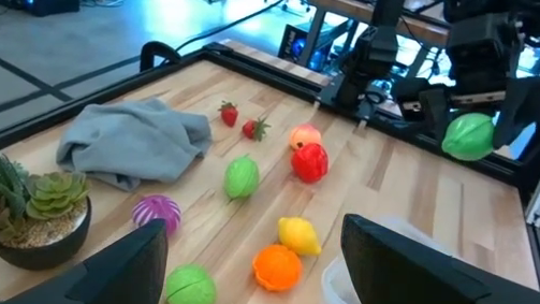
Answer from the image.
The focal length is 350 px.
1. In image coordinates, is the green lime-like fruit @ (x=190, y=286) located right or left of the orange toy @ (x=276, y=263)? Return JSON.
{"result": "left"}
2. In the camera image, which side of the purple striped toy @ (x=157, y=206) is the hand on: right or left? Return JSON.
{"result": "right"}
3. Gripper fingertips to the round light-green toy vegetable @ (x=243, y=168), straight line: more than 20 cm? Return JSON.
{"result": true}
